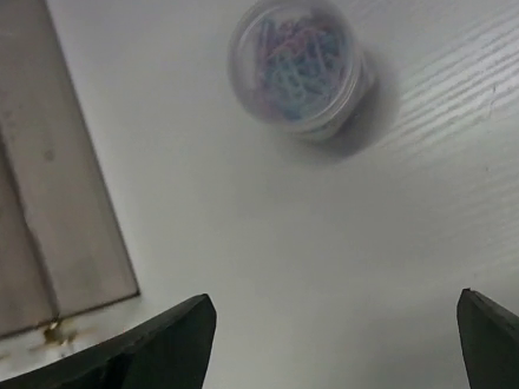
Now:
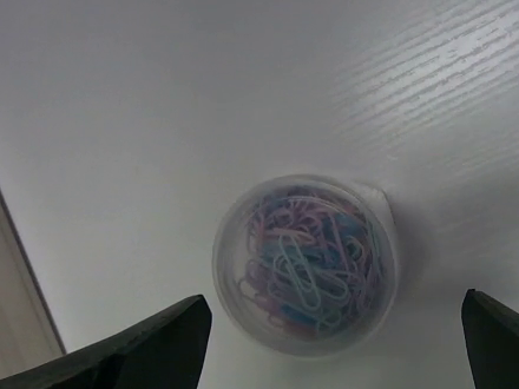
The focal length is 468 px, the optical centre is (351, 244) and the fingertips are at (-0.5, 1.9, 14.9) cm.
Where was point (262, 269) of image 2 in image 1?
[264, 82]
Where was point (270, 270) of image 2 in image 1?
[270, 82]
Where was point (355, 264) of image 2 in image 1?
[331, 72]
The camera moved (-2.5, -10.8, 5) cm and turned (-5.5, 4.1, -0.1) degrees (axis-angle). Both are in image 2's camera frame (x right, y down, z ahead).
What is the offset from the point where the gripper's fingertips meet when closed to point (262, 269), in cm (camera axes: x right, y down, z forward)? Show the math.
In image 1: (264, 82)
Lens distortion: small
With the camera's turn undone = (264, 82) rotated by (5.5, -4.1, 0.1) degrees = (225, 26)
Parallax in y = 26 - 269 = -243 px
Pixels from centre = 26 - 244 = -218 px
Depth = (focal length × move down - pixels from centre × move ahead) / parallax = (468 × (-10.8) - (-218) × 5) / (-243) = (-5054.4 - (-1090)) / (-243) = -3964.4 / (-243) = 16.3 cm
Right of the camera = (x - centre x) × depth / focal length = (262 - 351) × 16.3 / 468 = -3.1 cm
Down from the camera = (y - centre y) × depth / focal length = (269 - 244) × 16.3 / 468 = 0.9 cm
From the fingertips = (right, down, depth) - fingertips = (-3.1, 0.9, 16.3) - (-0.5, 1.9, 14.9) = (-2.6, -1.0, 1.4) cm
If I closed now, would that point be between the fingertips? no
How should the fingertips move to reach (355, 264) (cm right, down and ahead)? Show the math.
In image 1: (331, 72)
Lens distortion: small
With the camera's turn undone = (331, 72) rotated by (5.5, -4.1, 0.1) degrees = (296, 18)
Parallax in y = 18 - 264 = -246 px
Pixels from centre = 18 - 244 = -226 px
Depth = (focal length × move down - pixels from centre × move ahead) / parallax = (468 × (-10.8) - (-226) × 5) / (-246) = (-5054.4 - (-1130)) / (-246) = -3924.4 / (-246) = 16.0 cm
Right of the camera = (x - centre x) × depth / focal length = (355 - 351) × 16.0 / 468 = 0.1 cm
Down from the camera = (y - centre y) × depth / focal length = (264 - 244) × 16.0 / 468 = 0.7 cm
From the fingertips = (right, down, depth) - fingertips = (0.1, 0.7, 16.0) - (-0.5, 1.9, 14.9) = (0.6, -1.2, 1.1) cm
If I closed now, would that point be between the fingertips? no
